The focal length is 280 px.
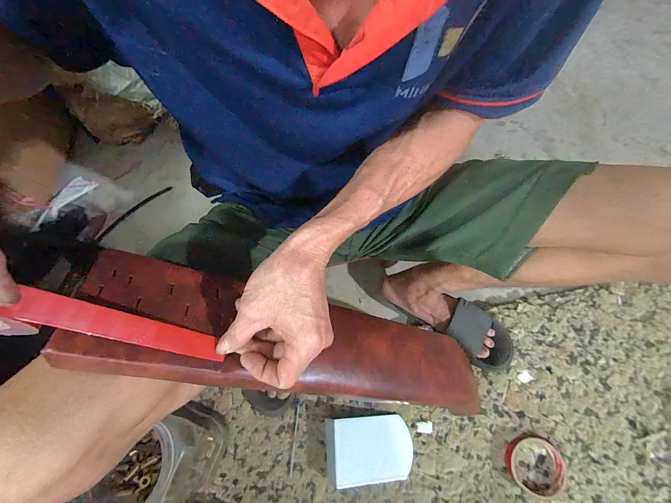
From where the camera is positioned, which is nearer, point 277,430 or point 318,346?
point 318,346

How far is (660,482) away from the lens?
475 mm

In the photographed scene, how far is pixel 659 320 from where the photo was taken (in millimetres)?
593

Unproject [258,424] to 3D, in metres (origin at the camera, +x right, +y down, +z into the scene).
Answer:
(-0.144, 0.323, 0.533)

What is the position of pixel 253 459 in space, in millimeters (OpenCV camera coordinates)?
(-147, 373, 510)

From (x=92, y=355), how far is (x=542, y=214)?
483mm

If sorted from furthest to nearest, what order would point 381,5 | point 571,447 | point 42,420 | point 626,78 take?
point 626,78, point 571,447, point 42,420, point 381,5

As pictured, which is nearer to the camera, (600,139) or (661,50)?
(600,139)

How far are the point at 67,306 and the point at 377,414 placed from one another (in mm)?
498

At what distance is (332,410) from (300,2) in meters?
0.576

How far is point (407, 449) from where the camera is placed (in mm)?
501

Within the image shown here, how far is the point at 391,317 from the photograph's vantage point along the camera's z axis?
65.1 cm

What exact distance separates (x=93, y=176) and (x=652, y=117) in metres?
1.740

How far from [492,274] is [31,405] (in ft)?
1.643

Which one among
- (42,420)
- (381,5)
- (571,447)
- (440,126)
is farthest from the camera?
(571,447)

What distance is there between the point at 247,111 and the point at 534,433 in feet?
2.220

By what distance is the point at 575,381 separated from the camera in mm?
545

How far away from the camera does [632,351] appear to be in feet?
1.859

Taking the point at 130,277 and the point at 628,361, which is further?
the point at 628,361

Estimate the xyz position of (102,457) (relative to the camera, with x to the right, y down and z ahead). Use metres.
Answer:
(-0.202, 0.178, 0.247)

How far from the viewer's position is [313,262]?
241 mm

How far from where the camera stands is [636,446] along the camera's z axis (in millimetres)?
496

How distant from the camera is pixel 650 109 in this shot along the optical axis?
929 mm
